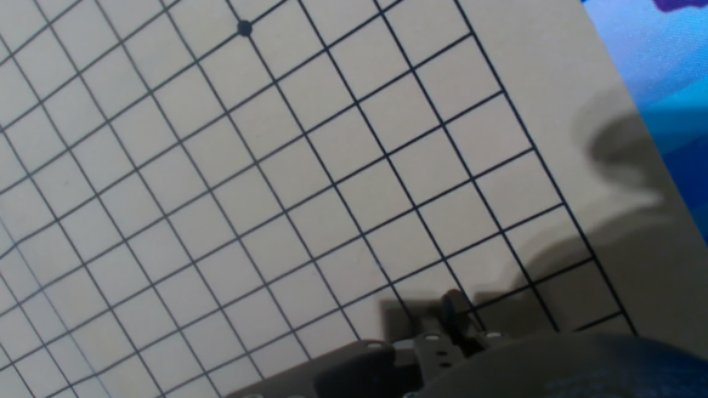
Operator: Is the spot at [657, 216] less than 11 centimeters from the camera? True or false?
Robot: False
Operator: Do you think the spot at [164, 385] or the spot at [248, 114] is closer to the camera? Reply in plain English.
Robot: The nearer one is the spot at [248, 114].
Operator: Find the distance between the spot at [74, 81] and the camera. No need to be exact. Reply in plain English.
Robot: The camera is 23 centimeters from the spot at [74, 81].
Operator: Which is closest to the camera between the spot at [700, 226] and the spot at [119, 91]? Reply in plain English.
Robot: The closer one is the spot at [700, 226].
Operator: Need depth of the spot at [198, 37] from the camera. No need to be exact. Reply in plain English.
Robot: Estimated at 21 centimeters.
